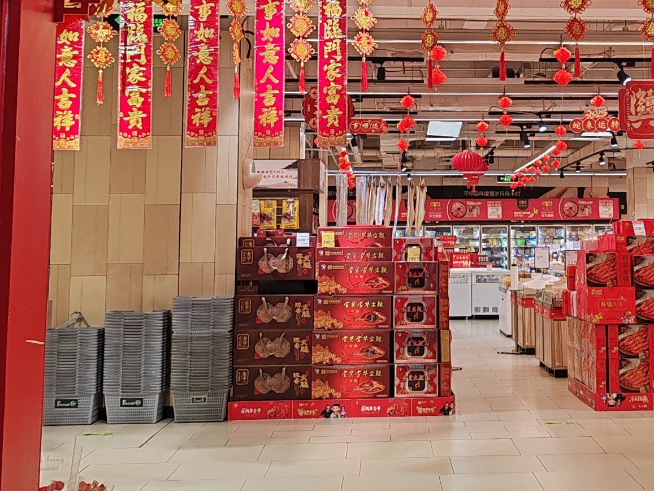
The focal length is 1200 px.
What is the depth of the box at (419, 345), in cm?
1043.6
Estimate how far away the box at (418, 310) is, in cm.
1034.0
